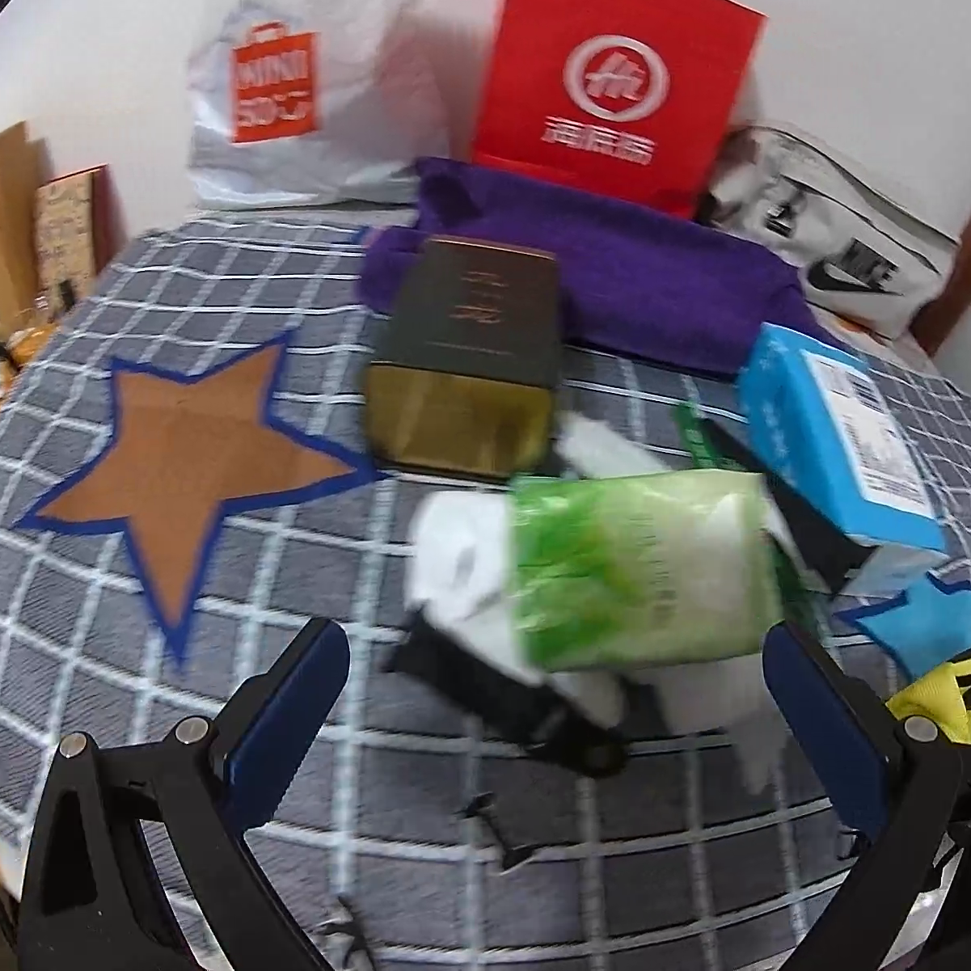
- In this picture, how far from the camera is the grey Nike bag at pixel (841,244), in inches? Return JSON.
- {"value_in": 16.5}
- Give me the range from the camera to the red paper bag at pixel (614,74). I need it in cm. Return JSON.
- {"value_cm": 32.1}
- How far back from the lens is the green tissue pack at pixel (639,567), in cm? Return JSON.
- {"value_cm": 13.6}
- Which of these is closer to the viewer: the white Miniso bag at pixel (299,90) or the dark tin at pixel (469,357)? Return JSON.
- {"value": "dark tin"}
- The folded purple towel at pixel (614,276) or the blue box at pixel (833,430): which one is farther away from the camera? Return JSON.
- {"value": "folded purple towel"}
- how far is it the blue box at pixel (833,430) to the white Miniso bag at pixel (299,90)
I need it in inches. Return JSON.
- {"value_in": 16.9}
